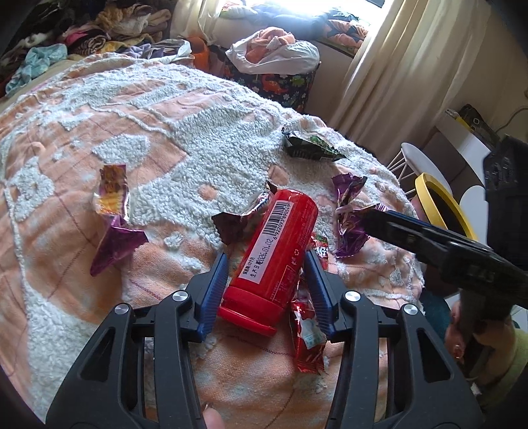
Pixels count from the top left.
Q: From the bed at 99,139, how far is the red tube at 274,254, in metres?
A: Around 0.189 metres.
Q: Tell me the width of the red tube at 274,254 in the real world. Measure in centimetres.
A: Just about 3.1 centimetres.
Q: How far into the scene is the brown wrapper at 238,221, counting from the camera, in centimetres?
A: I'd say 12.4 centimetres.
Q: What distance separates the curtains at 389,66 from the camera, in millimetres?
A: Its depth is about 775 millimetres.
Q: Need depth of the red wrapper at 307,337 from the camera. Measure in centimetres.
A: I'd say 9.0 centimetres.
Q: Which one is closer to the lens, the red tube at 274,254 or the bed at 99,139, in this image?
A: Closer: the red tube
